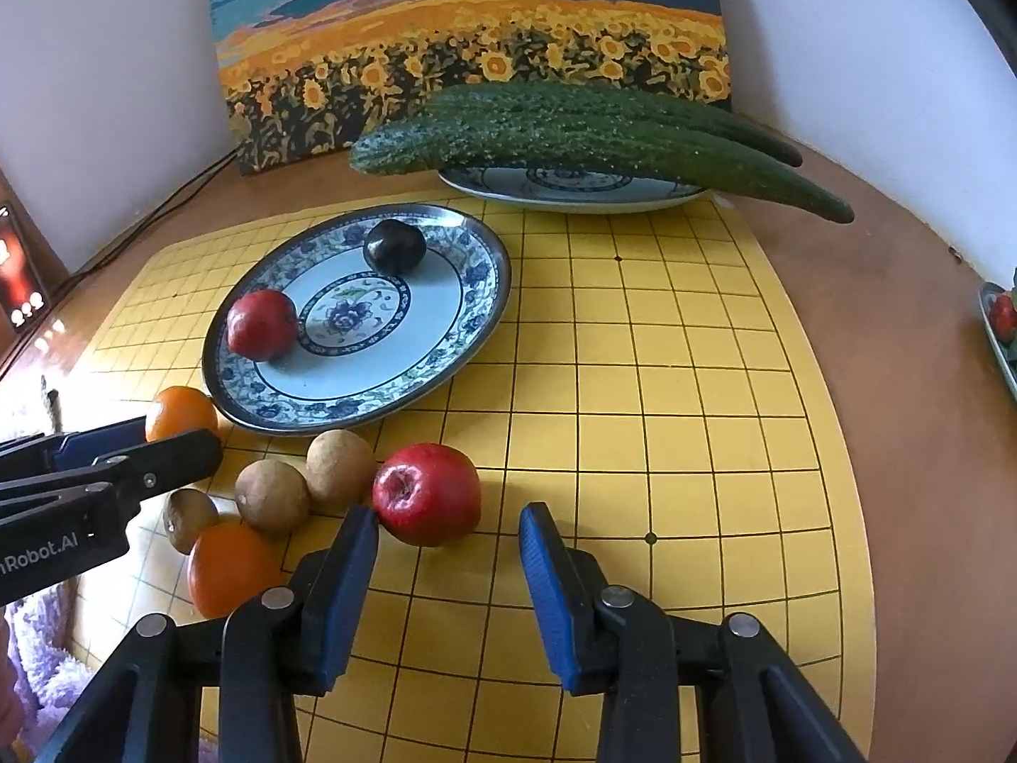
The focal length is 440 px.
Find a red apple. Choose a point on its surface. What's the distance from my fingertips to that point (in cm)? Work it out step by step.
Where the fingertips would meet: pixel (455, 522), depth ≈ 12.9 cm
Red apple: pixel (428, 488), depth ≈ 11.4 cm
Forward = object depth − fingertip depth = 11.4 − 12.9 = -1.5 cm
Right of the fingertips ≈ -0.7 cm
Down from the fingertips ≈ -1.4 cm
Distance = √(forward² + right² + down²) = √((-1.5)² + (-0.7)² + (-1.4)²) = 2.2 cm
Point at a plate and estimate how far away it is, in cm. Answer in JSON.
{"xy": [376, 340], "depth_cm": 18.3}
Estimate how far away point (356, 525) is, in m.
0.107
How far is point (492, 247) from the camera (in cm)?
19.0
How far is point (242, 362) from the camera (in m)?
0.190
